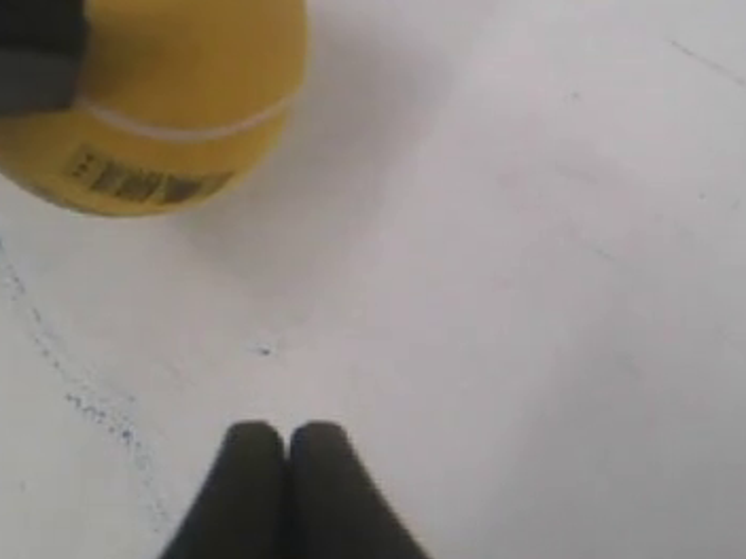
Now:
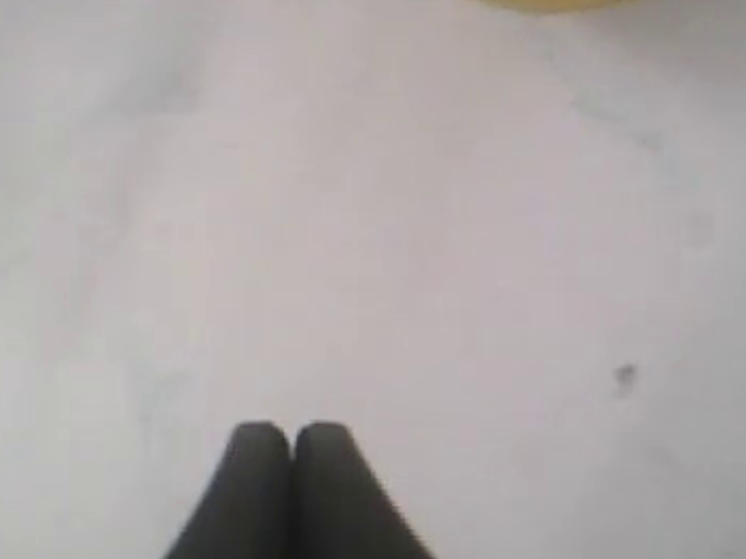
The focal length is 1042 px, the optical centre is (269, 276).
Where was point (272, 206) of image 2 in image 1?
out of view
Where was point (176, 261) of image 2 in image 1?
out of view
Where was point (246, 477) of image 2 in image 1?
on the gripper
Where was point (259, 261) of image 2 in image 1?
out of view
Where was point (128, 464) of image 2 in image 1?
out of view
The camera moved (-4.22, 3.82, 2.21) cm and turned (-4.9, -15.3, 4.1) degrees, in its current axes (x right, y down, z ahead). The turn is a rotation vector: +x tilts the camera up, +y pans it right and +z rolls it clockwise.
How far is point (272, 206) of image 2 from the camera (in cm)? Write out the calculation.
In image 1: out of view, so can't triangulate
Estimated depth ≈ 21.1 cm
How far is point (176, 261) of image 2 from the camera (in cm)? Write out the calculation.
In image 1: out of view, so can't triangulate
Estimated depth ≈ 21.7 cm
